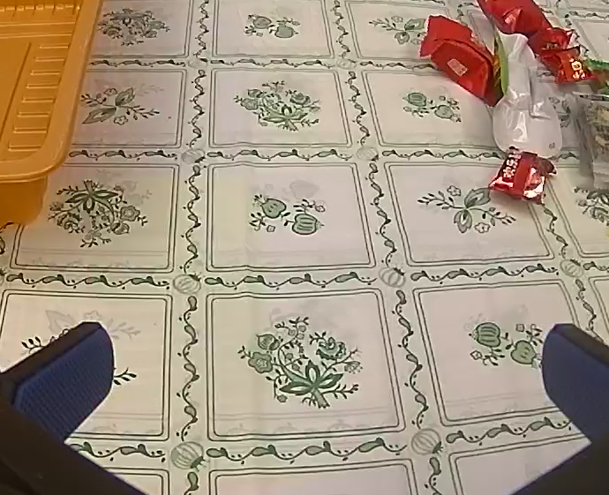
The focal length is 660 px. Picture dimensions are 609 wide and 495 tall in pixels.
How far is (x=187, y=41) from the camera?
43.7cm

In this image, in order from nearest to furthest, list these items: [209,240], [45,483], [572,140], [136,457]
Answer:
[45,483], [136,457], [209,240], [572,140]

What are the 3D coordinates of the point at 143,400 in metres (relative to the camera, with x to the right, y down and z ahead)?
(-0.070, 0.067, 0.277)

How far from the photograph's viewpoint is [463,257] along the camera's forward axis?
341 mm

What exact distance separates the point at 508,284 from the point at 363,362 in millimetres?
92

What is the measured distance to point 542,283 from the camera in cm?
33.4

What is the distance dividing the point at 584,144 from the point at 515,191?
7.4 centimetres

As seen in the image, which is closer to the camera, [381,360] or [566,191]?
[381,360]

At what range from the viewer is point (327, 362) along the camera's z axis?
0.30 meters

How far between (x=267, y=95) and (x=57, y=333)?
0.20 m

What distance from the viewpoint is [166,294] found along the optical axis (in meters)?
0.31

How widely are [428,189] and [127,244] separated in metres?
0.17

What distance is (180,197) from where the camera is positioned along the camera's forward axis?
350 millimetres

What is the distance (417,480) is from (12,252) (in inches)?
8.78

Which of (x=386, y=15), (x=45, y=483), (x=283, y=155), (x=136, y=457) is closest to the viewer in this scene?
(x=45, y=483)

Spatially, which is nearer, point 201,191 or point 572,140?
point 201,191

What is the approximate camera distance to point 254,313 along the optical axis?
0.31m

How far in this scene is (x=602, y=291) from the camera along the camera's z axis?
1.094 ft

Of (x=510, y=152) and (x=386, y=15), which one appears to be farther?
(x=386, y=15)

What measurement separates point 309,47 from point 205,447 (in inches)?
11.33

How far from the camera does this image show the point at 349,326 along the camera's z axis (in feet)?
1.02

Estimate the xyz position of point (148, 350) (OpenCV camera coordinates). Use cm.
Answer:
(-7.1, 4.8, 29.2)

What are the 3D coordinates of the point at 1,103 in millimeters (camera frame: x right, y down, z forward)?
(-193, -86, 379)
